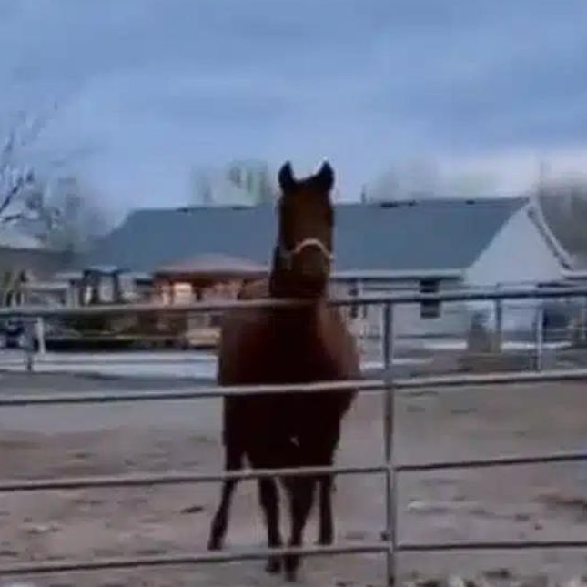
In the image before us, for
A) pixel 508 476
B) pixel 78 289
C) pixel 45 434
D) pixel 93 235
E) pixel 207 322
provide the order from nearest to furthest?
pixel 508 476, pixel 45 434, pixel 207 322, pixel 78 289, pixel 93 235

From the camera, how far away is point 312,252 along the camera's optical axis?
5880 mm

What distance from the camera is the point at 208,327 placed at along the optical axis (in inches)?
854

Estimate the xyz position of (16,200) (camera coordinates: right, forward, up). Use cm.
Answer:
(-815, 4838, 273)

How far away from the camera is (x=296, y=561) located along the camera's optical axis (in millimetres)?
5946

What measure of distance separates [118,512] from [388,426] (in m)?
2.71

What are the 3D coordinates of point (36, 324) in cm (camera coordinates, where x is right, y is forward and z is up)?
(-284, 1811, -34)

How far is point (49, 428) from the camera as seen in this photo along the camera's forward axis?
1347 centimetres

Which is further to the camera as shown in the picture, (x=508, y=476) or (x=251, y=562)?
(x=508, y=476)

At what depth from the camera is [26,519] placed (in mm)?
7748

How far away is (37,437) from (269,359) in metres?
6.85

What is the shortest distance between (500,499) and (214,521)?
2162 mm

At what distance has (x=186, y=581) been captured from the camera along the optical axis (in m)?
5.76

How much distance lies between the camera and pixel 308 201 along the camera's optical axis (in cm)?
605

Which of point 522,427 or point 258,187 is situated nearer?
point 522,427

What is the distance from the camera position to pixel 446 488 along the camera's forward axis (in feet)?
29.2

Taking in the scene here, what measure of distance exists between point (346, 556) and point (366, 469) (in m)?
0.98

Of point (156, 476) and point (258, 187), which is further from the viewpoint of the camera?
point (258, 187)

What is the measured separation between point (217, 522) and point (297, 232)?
1354mm

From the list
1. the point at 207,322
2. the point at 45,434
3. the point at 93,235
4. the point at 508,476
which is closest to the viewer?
the point at 508,476

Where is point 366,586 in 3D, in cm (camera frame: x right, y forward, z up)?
(25, 565, -102)

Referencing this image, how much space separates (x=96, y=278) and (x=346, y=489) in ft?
115

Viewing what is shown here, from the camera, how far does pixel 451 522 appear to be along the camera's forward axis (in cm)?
760
